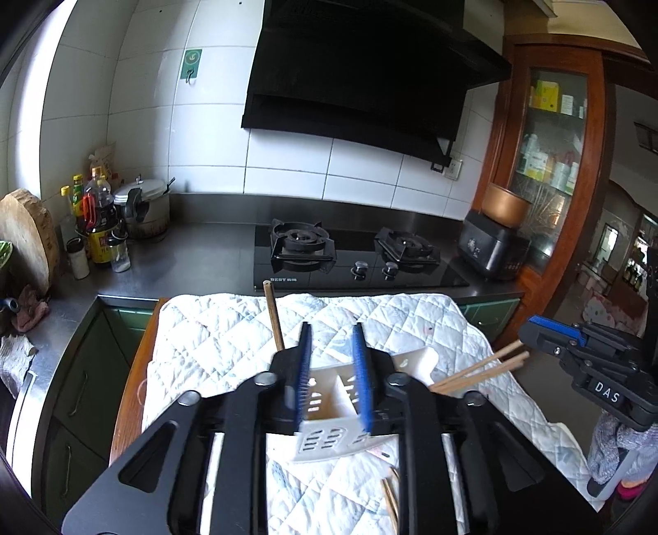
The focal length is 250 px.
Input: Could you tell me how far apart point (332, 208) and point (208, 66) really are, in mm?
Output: Around 794 mm, point to point.
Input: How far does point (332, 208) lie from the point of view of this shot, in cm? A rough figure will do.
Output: 105 cm from the camera.
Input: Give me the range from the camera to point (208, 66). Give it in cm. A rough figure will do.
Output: Estimated at 64 cm.
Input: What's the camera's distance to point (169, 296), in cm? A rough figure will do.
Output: 52 cm from the camera.
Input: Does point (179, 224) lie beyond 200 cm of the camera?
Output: No.
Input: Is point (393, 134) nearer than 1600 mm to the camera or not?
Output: Yes.
